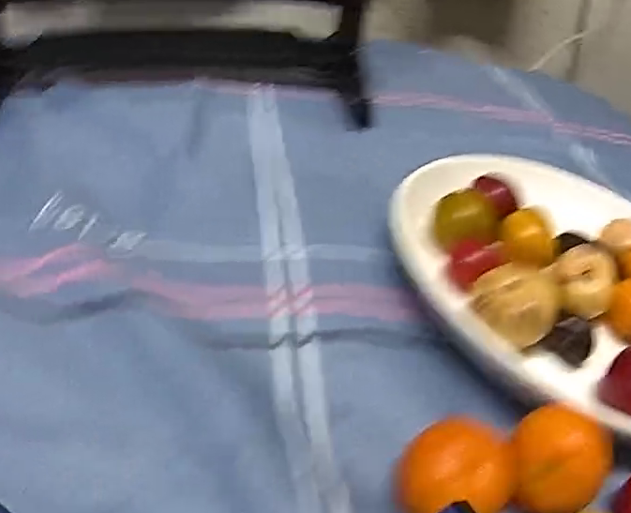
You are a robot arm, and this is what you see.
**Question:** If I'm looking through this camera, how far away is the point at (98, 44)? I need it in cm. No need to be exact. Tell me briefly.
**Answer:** 49 centimetres.

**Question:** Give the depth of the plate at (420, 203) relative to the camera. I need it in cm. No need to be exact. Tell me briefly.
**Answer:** It's roughly 35 centimetres from the lens.

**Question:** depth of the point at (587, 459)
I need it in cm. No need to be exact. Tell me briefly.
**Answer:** 20 centimetres, roughly.

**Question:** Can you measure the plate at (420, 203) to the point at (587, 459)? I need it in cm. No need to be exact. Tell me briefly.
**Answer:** 19 centimetres

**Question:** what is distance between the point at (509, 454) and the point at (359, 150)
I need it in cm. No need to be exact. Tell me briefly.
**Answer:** The distance is about 31 centimetres.

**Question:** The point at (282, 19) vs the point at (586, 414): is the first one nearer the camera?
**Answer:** no

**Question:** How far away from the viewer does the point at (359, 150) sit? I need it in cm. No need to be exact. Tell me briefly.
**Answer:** Roughly 47 centimetres.

